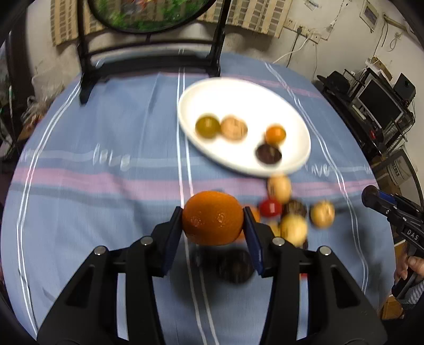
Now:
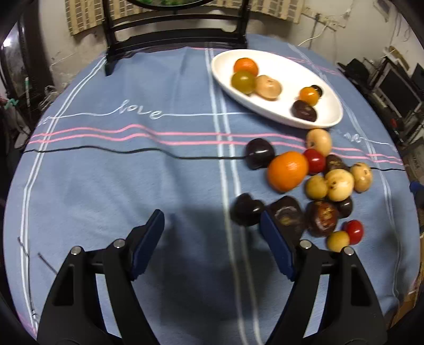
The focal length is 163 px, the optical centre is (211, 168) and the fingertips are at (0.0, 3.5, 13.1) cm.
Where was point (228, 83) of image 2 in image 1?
[193, 128]
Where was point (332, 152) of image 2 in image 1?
[293, 195]
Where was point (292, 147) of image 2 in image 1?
[252, 194]
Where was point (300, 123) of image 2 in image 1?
[261, 171]
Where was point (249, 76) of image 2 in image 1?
[212, 123]
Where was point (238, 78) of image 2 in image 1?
[201, 124]
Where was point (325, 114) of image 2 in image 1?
[291, 152]
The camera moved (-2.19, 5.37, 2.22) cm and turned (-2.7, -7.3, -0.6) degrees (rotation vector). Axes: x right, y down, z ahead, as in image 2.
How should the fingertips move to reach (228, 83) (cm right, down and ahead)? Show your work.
Match in image 1: (193, 128)
Lens distortion: too large to triangulate
Depth ≈ 23.6 cm
Right of the camera ≈ 2.8 cm
Down from the camera ≈ -13.5 cm
Offset = (right, down, depth) − fingertips = (2.8, -13.5, 23.6) − (0.0, 3.5, 13.1) = (2.8, -17.0, 10.5) cm
Would closing now pinch that exact spot? no
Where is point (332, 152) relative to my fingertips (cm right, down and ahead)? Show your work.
Match in image 1: (293, 195)
Lens distortion: too large to triangulate
Depth ≈ 20.1 cm
Right of the camera ≈ 18.8 cm
Down from the camera ≈ -2.5 cm
Offset = (right, down, depth) − fingertips = (18.8, -2.5, 20.1) − (0.0, 3.5, 13.1) = (18.8, -6.0, 7.0) cm
Would closing now pinch that exact spot? no
